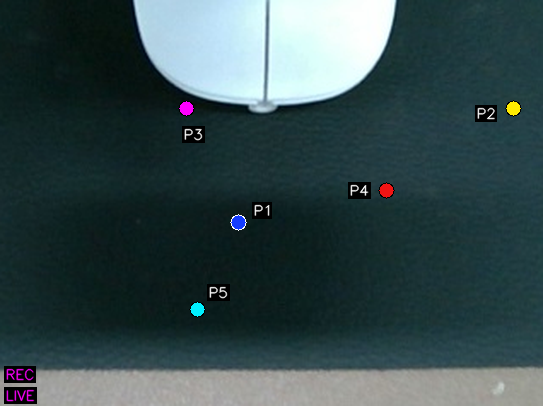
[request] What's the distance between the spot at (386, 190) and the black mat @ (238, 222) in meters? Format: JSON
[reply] {"value_m": 0.033}
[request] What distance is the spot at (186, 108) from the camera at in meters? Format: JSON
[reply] {"value_m": 0.145}
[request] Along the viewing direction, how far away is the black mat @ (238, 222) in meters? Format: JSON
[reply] {"value_m": 0.139}
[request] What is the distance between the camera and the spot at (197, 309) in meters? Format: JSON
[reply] {"value_m": 0.134}
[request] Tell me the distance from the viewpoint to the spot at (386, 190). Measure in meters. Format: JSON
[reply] {"value_m": 0.146}
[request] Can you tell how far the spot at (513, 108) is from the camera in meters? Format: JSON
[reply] {"value_m": 0.155}
